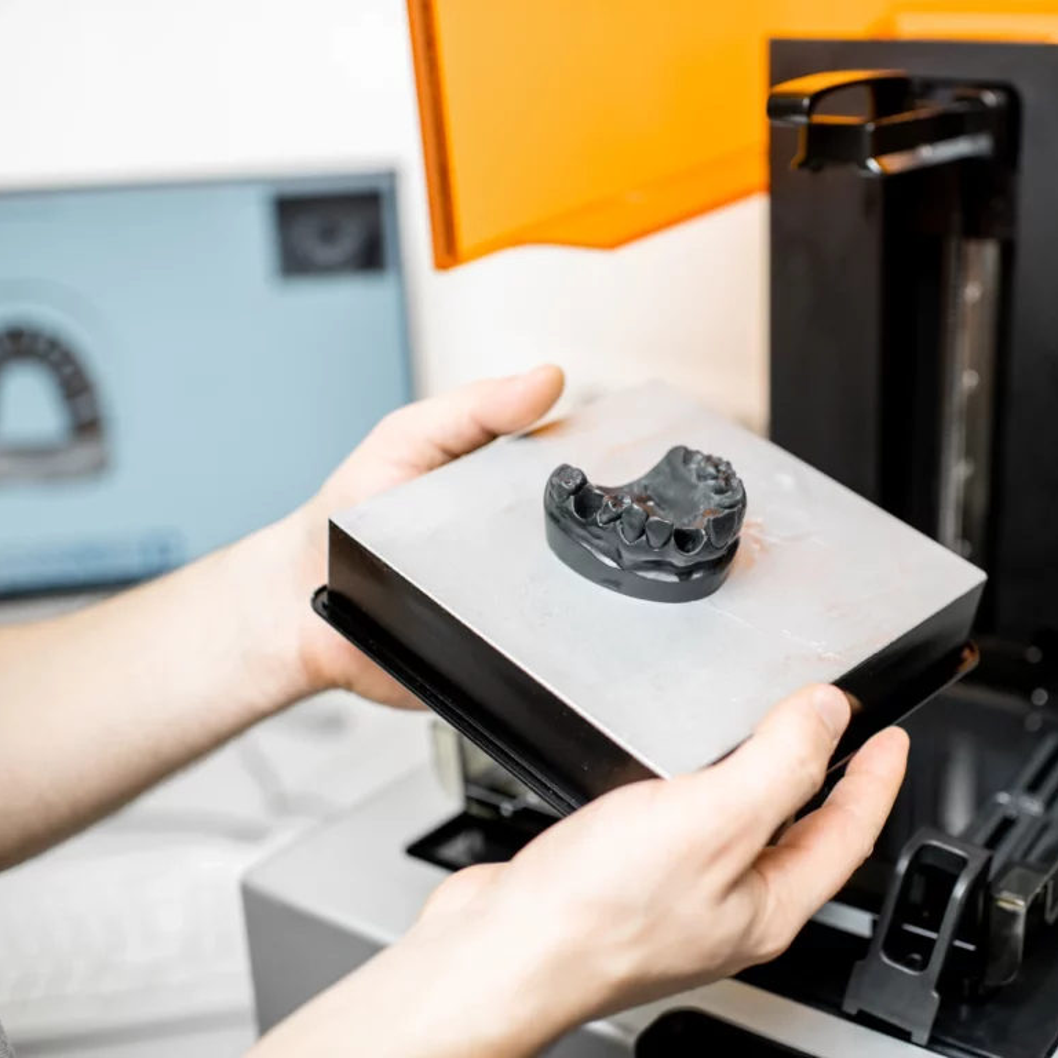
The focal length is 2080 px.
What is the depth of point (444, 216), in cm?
73.6
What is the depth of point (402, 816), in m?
0.853
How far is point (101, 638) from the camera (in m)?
0.819
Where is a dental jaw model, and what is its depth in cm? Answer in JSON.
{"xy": [649, 526], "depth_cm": 62.5}
